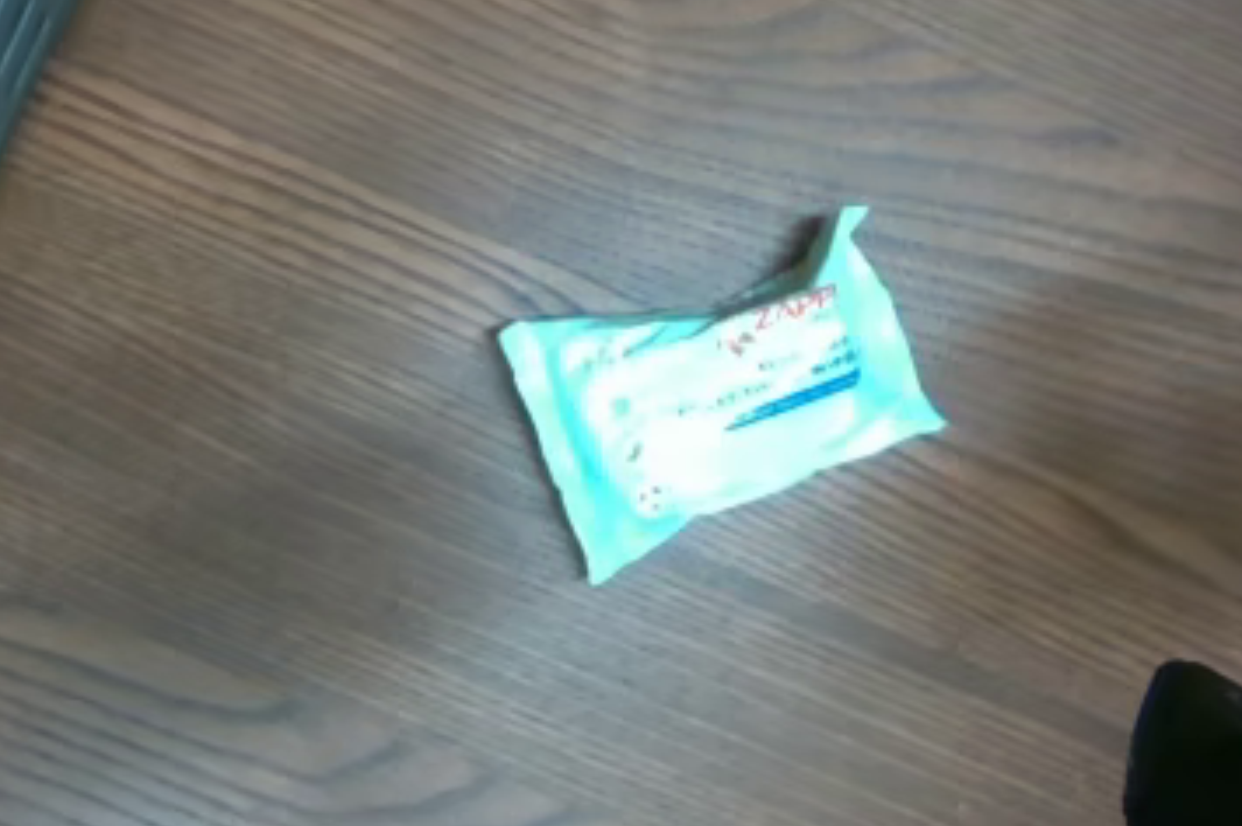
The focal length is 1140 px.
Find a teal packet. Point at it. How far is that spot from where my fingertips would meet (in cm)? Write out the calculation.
Where the fingertips would meet: at (505, 727), depth ≈ 9.5 cm
Teal packet: at (694, 407), depth ≈ 34.9 cm
Ahead = object depth - fingertip depth = 34.9 - 9.5 = 25.4 cm
Right of the fingertips ≈ 5.5 cm
Down from the fingertips ≈ -0.8 cm
Straight-line distance = sqrt(ahead^2 + right^2 + down^2) = sqrt(25.4^2 + 5.5^2 + (-0.8)^2) = 26.0 cm
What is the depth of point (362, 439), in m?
0.37
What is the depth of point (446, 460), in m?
0.37
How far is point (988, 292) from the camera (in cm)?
39.2
